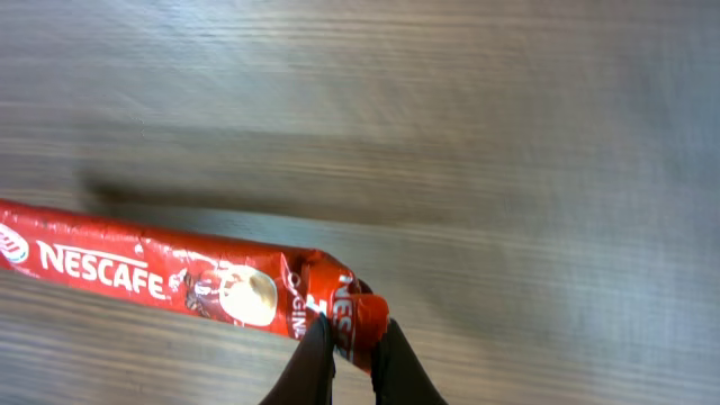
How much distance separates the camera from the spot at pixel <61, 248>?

Depth: 107 mm.

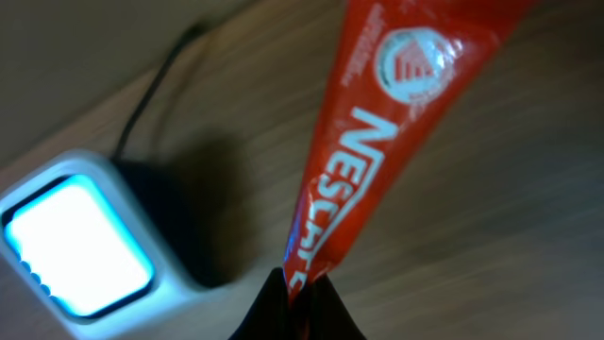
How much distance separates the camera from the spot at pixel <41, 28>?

Depth: 272 mm.

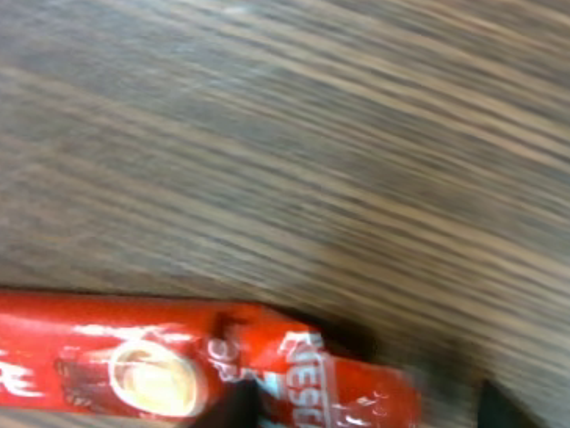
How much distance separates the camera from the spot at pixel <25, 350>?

Depth: 103 mm.

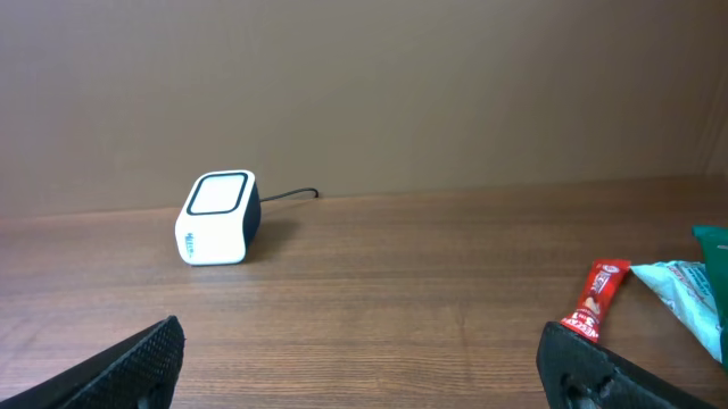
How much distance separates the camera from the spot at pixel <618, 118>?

Depth: 564 mm.

